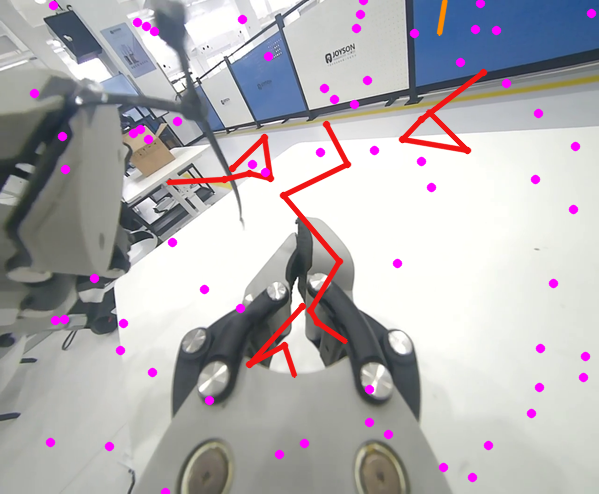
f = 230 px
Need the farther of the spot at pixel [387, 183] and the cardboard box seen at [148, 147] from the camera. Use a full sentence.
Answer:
From the camera's viewpoint, the farther of the spot at pixel [387, 183] and the cardboard box seen at [148, 147] is the cardboard box seen at [148, 147].
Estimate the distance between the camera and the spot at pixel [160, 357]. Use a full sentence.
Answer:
In camera coordinates, the spot at pixel [160, 357] has a depth of 25.6 cm.
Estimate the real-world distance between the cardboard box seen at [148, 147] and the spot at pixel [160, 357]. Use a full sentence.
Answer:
The distance of the cardboard box seen at [148, 147] from the spot at pixel [160, 357] is about 150.3 cm.
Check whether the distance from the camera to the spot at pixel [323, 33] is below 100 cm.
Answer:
No
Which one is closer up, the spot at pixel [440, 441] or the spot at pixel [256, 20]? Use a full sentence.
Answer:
Between the spot at pixel [256, 20] and the spot at pixel [440, 441], the nearer to the camera turns out to be the spot at pixel [440, 441].
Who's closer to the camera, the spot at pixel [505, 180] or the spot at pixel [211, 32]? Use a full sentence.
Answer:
In this photo, of the spot at pixel [505, 180] and the spot at pixel [211, 32], the one closer to the camera is the spot at pixel [505, 180].
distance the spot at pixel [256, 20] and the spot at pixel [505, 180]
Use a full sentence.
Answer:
From the spot at pixel [256, 20] to the spot at pixel [505, 180] it is 562.1 cm.
